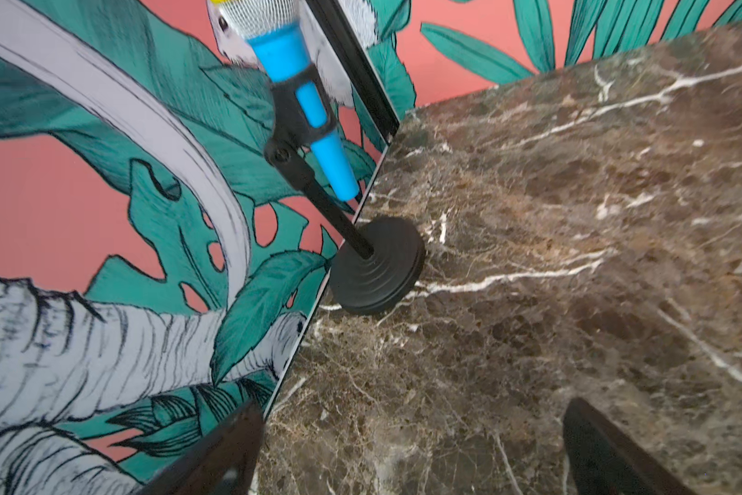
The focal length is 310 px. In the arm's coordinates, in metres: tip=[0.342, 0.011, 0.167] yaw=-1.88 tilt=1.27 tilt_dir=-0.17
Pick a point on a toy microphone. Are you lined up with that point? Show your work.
Toy microphone: at (257, 1)
Spot straight below the gripper: (503, 489)
Gap right in the image ≈ -0.052 m
Gap up in the image ≈ 0.189 m
Image right, in the arm's axes = (cos(yaw), sin(yaw)) = (cos(-1.88), sin(-1.88)) = (-0.304, -0.953)
Image up, in the arm's axes = (-sin(yaw), cos(yaw)) = (0.953, -0.304)
Move = gap right × image right + gap up × image up = -0.052 × (-0.304, -0.953) + 0.189 × (0.953, -0.304) = (0.196, -0.008) m
New position = tip + move = (0.342, 0.011) + (0.196, -0.008) = (0.538, 0.003) m
Distance to move = √(0.196² + (-0.008)²) = 0.196 m
Lined up (within 0.02 m)? 0.196 ≥ 0.02, so no
